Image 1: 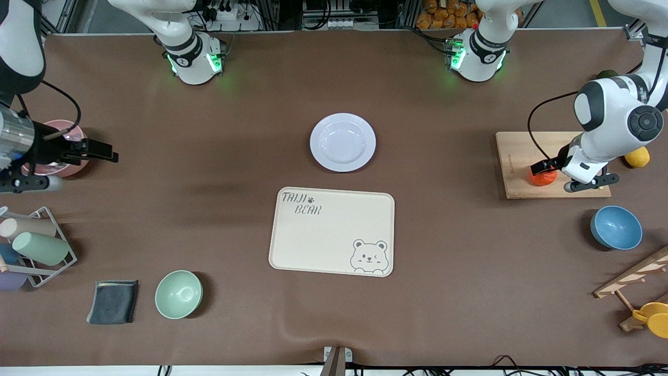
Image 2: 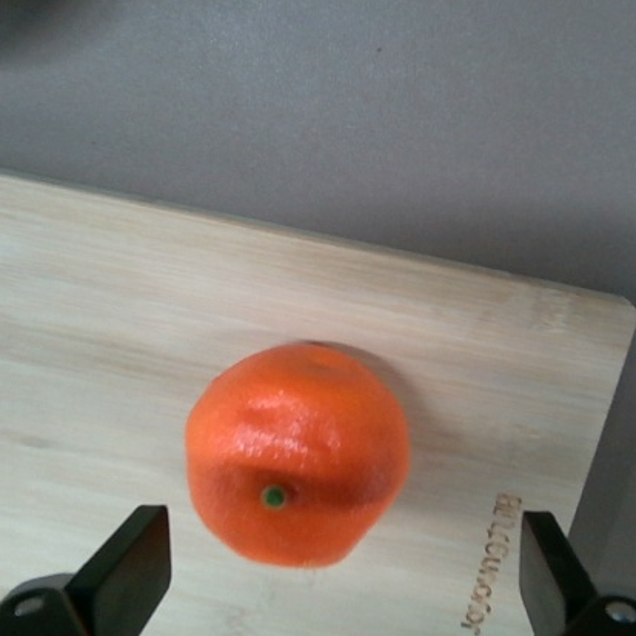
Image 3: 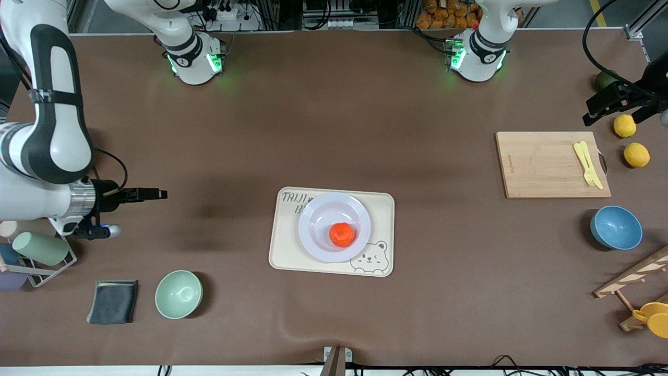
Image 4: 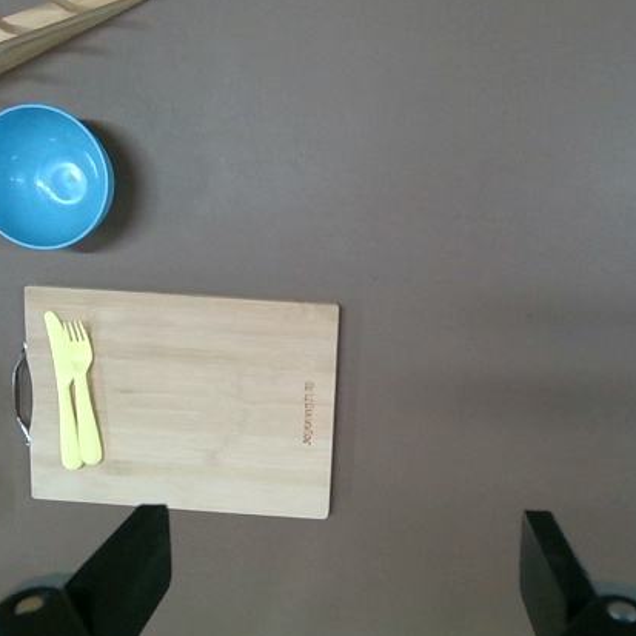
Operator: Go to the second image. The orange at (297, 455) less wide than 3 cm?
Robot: No.
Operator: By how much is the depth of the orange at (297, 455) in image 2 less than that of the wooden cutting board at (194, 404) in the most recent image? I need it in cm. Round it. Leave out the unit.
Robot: 46
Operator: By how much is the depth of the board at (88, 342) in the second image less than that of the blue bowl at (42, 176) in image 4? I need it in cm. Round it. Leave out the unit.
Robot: 36
